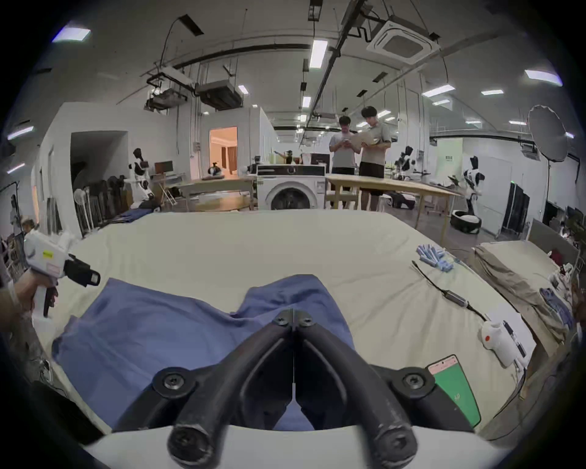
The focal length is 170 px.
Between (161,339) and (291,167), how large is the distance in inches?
55.05

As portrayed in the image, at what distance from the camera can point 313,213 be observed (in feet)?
3.263

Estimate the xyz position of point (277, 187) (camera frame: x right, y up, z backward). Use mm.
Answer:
(-130, 399, -1444)

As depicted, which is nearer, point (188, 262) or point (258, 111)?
point (188, 262)

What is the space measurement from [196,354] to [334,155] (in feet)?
9.656

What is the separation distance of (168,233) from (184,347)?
649 mm

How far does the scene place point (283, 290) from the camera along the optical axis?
33.9 centimetres

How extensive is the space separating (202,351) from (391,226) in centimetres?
92.6

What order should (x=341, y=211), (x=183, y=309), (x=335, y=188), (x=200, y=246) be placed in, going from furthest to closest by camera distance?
1. (x=335, y=188)
2. (x=341, y=211)
3. (x=200, y=246)
4. (x=183, y=309)

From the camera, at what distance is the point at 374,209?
244.6cm

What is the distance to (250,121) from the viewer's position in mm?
5286

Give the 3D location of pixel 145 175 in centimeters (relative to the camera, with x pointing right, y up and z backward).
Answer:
(-325.3, 129.8, -276.4)

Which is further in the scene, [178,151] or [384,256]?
[178,151]

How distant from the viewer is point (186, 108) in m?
4.229

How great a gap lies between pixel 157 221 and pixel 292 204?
109.5 centimetres

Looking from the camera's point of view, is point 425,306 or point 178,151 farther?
point 178,151

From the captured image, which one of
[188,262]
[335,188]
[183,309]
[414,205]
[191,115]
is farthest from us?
[191,115]

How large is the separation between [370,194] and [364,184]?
1101mm

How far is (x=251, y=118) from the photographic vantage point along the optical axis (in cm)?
524.8

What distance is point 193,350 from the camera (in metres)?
0.214

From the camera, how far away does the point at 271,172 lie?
4.559 feet

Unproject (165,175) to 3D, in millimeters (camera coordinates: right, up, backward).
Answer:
(-4037, 1869, -4342)

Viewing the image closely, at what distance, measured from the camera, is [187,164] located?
500.4 cm
